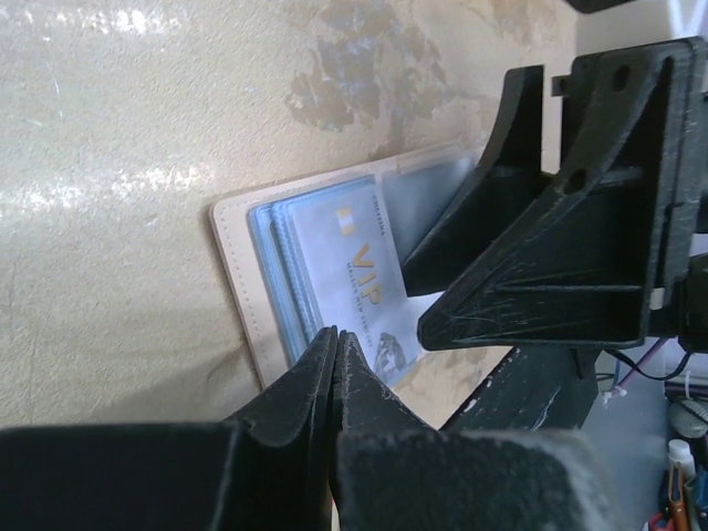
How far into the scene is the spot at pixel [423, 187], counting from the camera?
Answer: 22.9 centimetres.
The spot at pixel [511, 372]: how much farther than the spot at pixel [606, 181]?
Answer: 16.6 centimetres.
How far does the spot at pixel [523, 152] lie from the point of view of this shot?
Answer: 20.0 centimetres.
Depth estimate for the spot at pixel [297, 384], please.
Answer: 9.5 centimetres.
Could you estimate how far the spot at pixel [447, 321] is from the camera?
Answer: 16.2 centimetres.
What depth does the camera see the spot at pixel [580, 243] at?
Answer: 15.3 centimetres.
